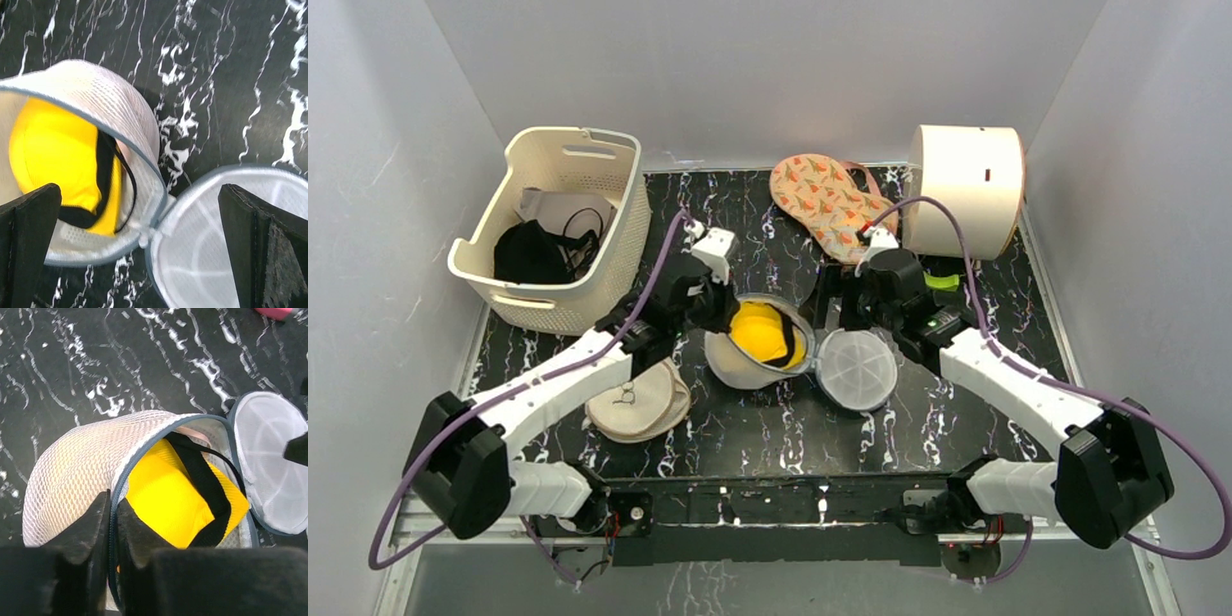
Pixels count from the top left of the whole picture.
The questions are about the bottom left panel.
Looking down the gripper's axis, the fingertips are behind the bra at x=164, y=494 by 30 millimetres.
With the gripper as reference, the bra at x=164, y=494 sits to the right.
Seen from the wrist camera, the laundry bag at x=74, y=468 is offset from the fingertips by 25 millimetres to the left.
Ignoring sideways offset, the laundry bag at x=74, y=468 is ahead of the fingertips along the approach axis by 30 millimetres.
